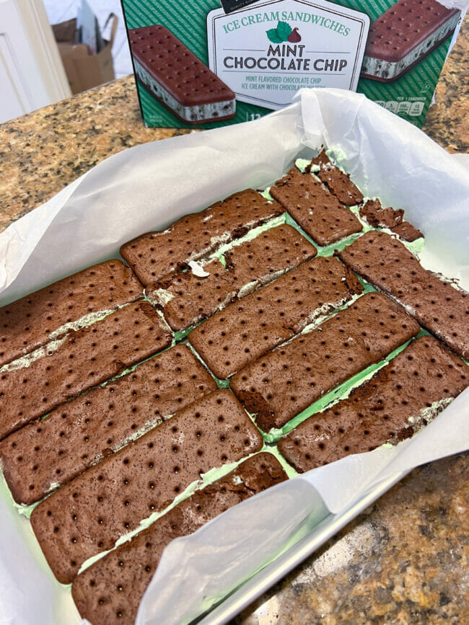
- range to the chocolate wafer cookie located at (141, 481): 12.4 inches
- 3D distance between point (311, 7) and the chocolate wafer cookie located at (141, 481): 9.7 inches
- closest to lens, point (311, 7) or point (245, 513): Point (245, 513)
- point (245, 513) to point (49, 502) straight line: 3.5 inches
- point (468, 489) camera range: 12.4 inches
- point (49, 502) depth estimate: 12.4 inches
